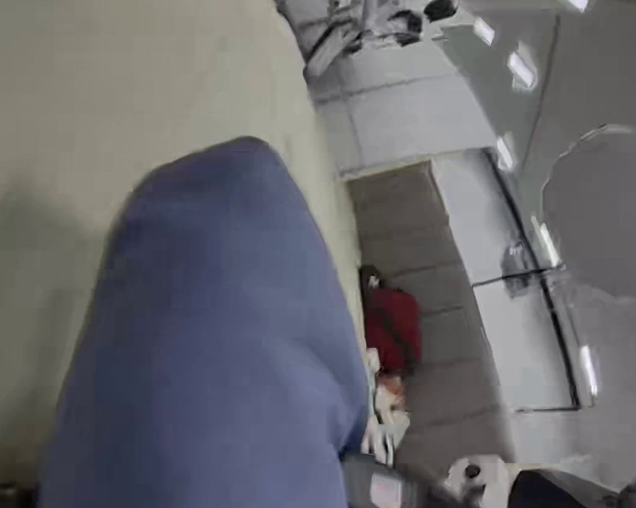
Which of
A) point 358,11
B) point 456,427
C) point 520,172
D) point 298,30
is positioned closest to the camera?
point 456,427

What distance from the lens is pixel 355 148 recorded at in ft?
9.825

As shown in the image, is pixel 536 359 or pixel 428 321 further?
pixel 536 359

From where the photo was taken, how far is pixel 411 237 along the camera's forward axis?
1153 mm

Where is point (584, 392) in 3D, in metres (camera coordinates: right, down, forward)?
(4.744, 2.260, 4.538)

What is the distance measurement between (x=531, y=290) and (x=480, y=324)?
5944 mm

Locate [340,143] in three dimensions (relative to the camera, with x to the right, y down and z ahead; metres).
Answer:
(0.194, -1.007, 3.059)

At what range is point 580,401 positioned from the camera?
14.831 feet

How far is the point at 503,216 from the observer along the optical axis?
22.898 ft

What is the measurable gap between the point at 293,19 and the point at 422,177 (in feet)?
14.265

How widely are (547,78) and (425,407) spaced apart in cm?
803.7

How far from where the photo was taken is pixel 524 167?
23.953ft

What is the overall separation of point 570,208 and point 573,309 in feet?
17.622

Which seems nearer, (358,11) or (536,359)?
(358,11)

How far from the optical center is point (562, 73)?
5254 millimetres

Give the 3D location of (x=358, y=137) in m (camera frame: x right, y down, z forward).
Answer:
(0.356, -1.062, 3.034)

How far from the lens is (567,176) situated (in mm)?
1325

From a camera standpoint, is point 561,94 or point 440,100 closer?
point 440,100

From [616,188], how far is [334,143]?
235.1 centimetres

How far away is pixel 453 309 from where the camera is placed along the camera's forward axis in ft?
3.239

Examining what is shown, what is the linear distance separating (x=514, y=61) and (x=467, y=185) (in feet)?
11.108

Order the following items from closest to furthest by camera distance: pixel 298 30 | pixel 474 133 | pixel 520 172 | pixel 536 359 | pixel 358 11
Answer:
pixel 358 11, pixel 474 133, pixel 298 30, pixel 536 359, pixel 520 172

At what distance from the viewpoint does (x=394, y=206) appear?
1.242m
